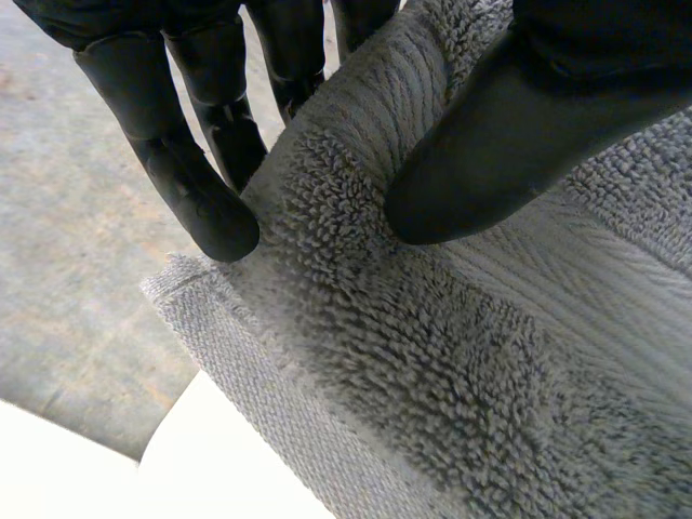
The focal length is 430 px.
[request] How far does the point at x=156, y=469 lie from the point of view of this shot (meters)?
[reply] 0.510 m
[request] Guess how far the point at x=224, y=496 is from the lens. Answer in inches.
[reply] 14.2 in
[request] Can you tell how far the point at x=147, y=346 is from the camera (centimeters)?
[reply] 59.2 cm
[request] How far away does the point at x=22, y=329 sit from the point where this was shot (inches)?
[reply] 20.9 in
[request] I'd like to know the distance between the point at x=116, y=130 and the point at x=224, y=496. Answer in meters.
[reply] 0.461 m
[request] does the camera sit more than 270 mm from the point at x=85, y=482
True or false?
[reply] true
